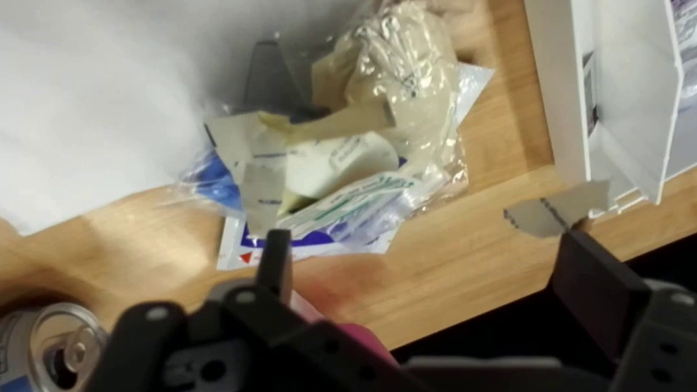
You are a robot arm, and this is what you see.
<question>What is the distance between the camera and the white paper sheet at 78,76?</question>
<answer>6.1in.</answer>
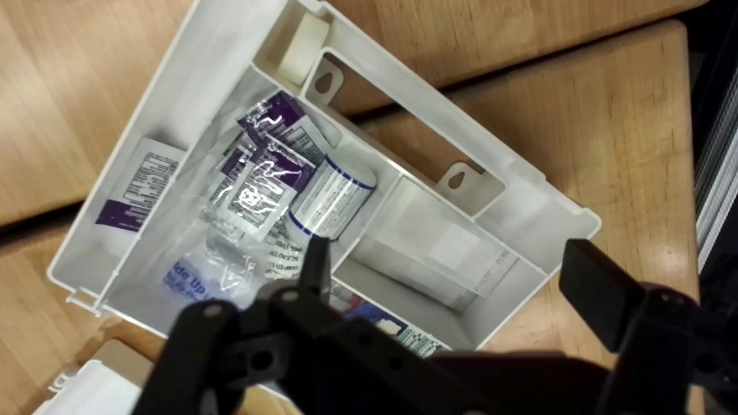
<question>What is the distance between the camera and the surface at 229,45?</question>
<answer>8.6in.</answer>
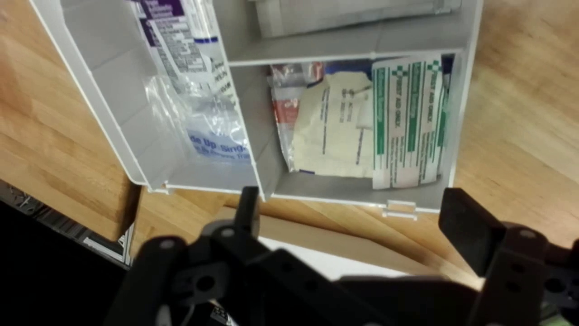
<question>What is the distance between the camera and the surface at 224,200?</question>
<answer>12.3in.</answer>
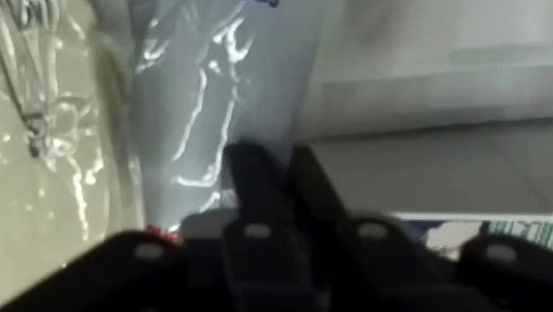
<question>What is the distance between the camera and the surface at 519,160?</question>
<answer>8.1in.</answer>
